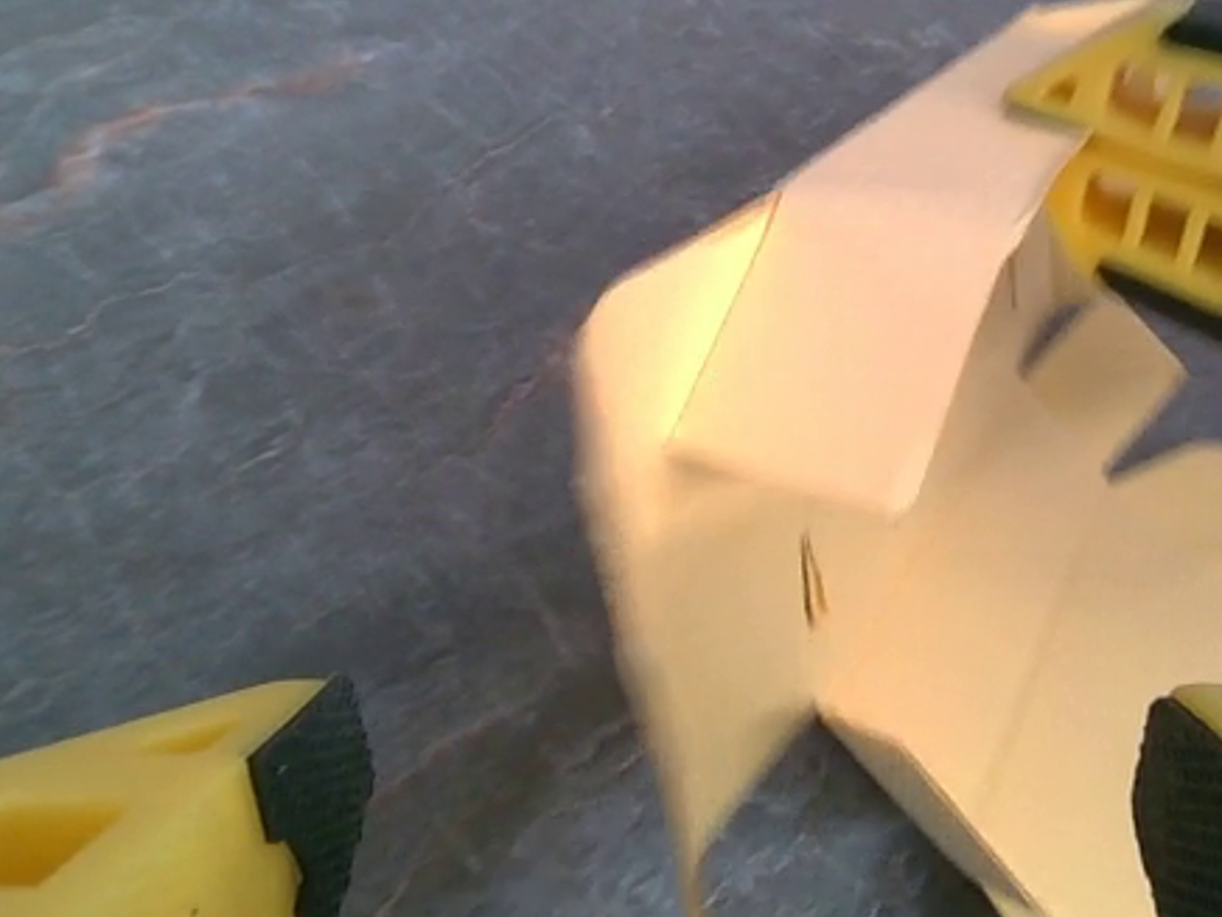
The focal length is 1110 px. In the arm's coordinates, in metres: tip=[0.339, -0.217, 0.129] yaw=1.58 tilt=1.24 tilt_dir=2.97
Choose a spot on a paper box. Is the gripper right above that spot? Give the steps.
Paper box: at (979, 579)
Where the gripper would land: below the picture
Gap right in the picture ≈ 0.118 m
Gap up in the picture ≈ 0.102 m
Picture right, in the arm's axes = (cos(yaw), sin(yaw)) = (cos(1.58), sin(1.58)) = (-0.009, 1.000)
Picture up, in the arm's axes = (-sin(yaw), cos(yaw)) = (-1.000, -0.009)
Move = gap right * picture right + gap up * picture up = 0.118 * (-0.009, 1.000) + 0.102 * (-1.000, -0.009) = (-0.103, 0.117) m
New position = tip + move = (0.339, -0.217) + (-0.103, 0.117) = (0.236, -0.100) m
Length of the move = sqrt((-0.103)^2 + 0.117^2) = 0.156 m
Lined up (within 0.02 m)? 0.156 >= 0.02, so no
